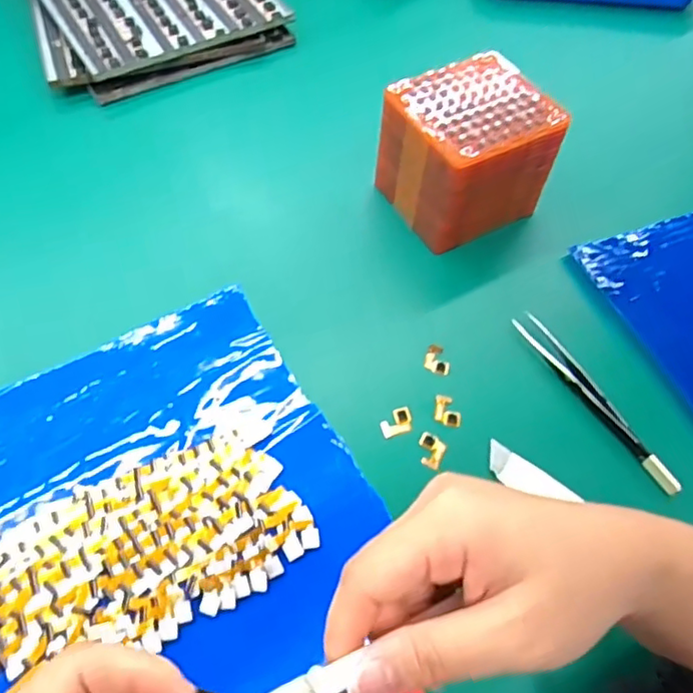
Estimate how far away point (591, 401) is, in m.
0.343
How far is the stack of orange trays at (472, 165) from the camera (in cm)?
41.0
